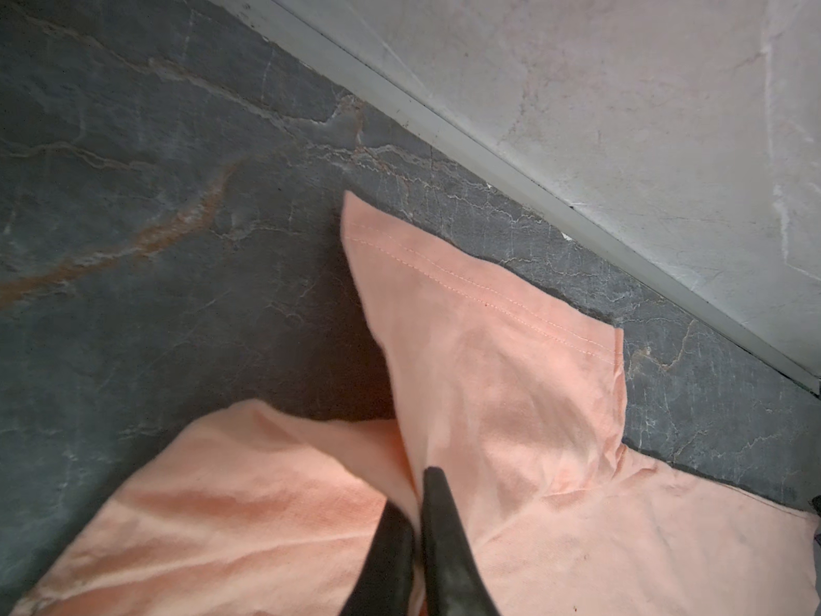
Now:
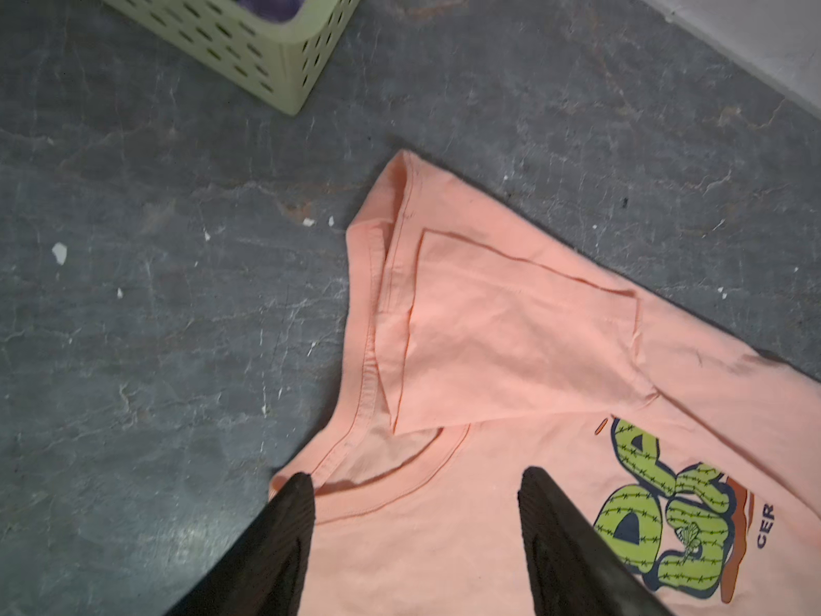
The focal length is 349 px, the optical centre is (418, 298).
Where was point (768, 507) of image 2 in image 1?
out of view
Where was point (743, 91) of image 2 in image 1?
[653, 322]
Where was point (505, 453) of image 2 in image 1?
out of view
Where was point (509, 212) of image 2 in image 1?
out of view
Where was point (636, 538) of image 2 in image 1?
out of view
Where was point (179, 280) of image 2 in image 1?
out of view
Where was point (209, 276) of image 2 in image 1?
out of view
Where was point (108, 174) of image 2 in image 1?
out of view
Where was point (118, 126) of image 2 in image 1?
out of view
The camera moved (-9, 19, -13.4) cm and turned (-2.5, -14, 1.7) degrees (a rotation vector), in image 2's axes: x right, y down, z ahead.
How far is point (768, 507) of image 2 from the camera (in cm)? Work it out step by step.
Same point in image 1: out of view, so can't triangulate
Depth ≈ 32.6 cm
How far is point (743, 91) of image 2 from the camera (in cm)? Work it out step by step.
Same point in image 1: (653, 322)
Lens distortion: small, but non-square pixels can throw off triangulation
Depth ≈ 34.0 cm
